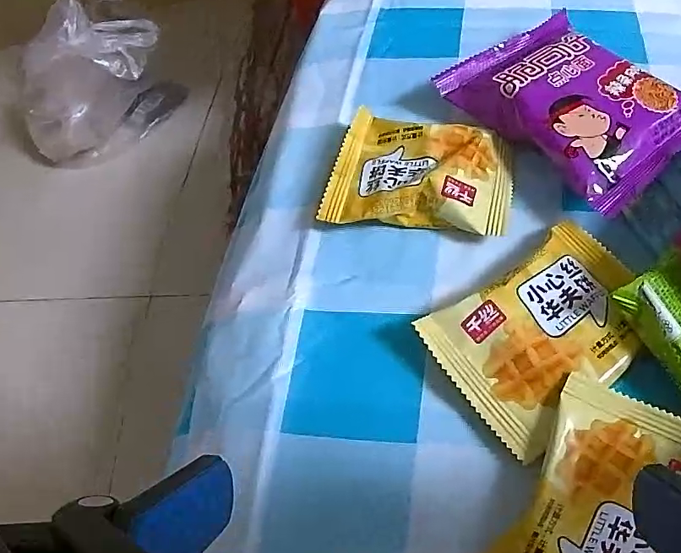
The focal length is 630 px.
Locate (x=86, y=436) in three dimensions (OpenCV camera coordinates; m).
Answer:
(-0.257, 0.153, 0.577)

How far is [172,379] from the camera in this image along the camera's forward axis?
1.929 feet

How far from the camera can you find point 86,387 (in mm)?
605

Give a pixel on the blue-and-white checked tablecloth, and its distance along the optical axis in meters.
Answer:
[358,382], 0.245 meters

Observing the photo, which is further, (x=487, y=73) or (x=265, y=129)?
(x=265, y=129)

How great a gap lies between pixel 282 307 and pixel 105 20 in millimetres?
576

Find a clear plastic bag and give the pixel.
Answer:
(89, 78)

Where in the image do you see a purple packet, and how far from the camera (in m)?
(580, 112), 0.256 m

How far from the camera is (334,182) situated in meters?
0.284

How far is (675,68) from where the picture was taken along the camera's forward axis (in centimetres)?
30.3

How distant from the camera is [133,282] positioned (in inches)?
26.06

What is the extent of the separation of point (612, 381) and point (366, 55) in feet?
0.776

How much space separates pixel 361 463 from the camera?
227 mm

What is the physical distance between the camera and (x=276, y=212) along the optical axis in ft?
0.996

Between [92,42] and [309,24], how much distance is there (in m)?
0.252

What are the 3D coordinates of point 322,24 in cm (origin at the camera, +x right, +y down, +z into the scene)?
(-1.5, -16.1, 38.2)

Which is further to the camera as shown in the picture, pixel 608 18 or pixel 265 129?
pixel 265 129

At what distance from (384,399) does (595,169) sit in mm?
129

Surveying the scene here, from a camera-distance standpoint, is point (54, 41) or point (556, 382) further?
point (54, 41)

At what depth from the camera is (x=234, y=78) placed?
2.668 feet
